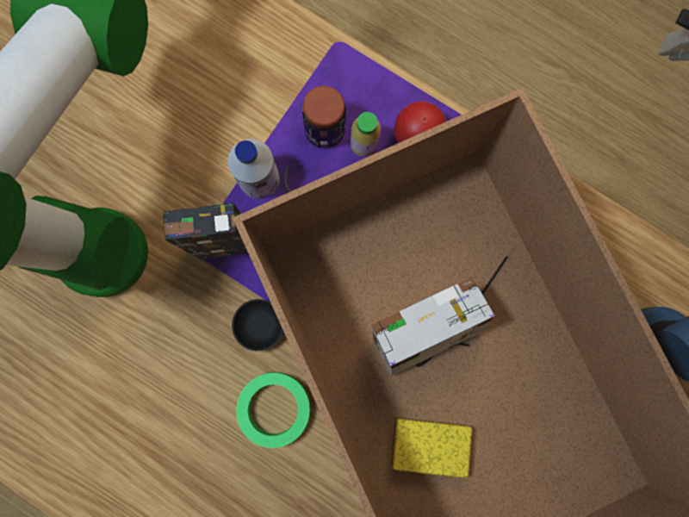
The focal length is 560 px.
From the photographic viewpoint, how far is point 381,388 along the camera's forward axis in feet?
2.85

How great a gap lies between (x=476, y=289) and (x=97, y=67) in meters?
0.57

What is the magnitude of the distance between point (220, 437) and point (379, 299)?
1.063ft

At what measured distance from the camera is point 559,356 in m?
0.88

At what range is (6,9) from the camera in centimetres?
94.2

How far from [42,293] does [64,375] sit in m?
0.13

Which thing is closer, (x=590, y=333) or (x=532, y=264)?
(x=590, y=333)

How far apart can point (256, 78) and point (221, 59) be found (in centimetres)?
6.7

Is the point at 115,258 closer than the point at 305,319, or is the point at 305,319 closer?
the point at 115,258

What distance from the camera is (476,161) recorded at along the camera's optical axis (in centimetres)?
92.0

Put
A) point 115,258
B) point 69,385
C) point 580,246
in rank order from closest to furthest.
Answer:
point 580,246 < point 115,258 < point 69,385

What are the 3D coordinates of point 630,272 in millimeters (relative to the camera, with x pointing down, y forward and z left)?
(23, 904, -462)

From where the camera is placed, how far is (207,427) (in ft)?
2.82

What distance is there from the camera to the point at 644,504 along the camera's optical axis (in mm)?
807

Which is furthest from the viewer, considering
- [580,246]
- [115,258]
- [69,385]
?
[69,385]

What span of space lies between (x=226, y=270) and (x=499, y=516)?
56.5 cm

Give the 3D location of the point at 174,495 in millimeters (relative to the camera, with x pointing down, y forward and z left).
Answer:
(359, 845, 257)

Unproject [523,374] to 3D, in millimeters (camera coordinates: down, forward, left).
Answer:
(182, 876, -280)

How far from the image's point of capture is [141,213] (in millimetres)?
901

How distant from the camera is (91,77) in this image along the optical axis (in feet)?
3.05

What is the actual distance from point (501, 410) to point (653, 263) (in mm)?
346

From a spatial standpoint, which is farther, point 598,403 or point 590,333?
point 598,403

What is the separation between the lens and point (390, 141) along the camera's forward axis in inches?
36.40
